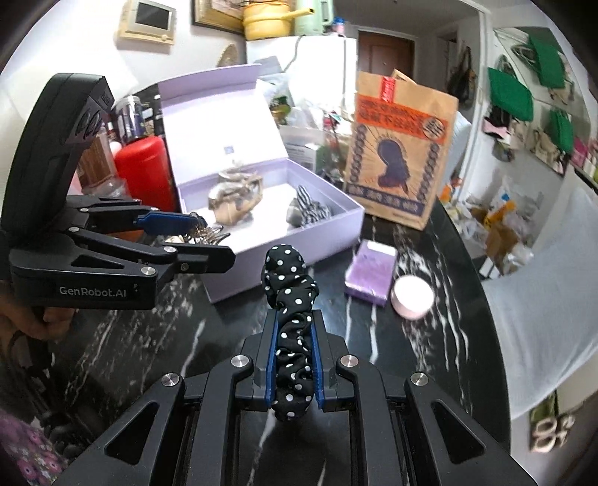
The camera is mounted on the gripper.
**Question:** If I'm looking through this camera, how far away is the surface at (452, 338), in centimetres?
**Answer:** 20.9 centimetres

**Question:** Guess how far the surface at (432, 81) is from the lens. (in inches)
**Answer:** 79.8 inches

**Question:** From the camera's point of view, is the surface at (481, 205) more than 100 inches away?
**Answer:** No

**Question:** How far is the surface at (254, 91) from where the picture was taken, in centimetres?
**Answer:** 41.7 centimetres

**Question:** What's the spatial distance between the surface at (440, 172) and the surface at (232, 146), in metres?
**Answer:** 0.368 metres

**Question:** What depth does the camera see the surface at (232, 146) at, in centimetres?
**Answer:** 39.5 centimetres

